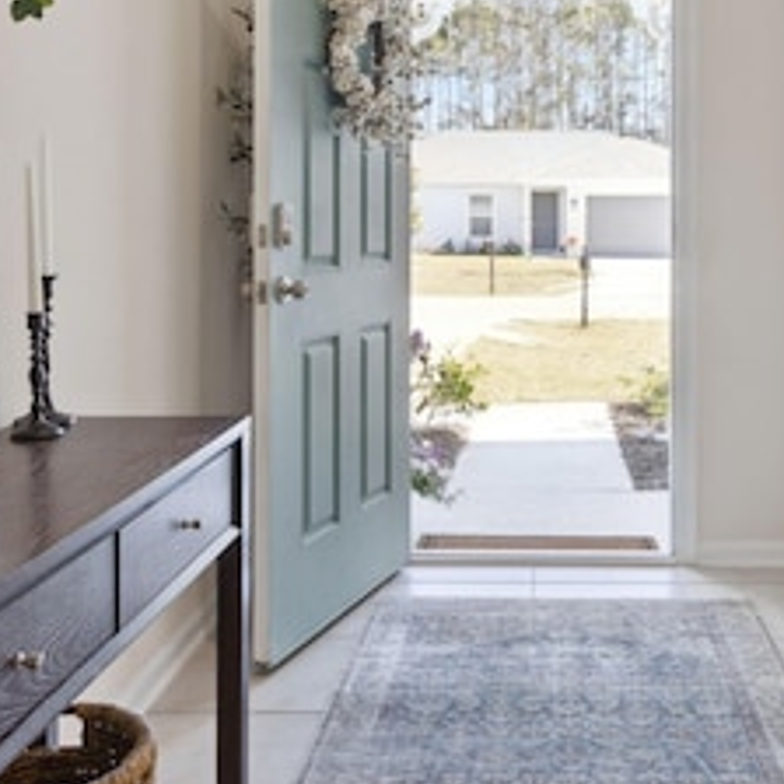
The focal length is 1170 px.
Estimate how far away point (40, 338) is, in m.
1.793
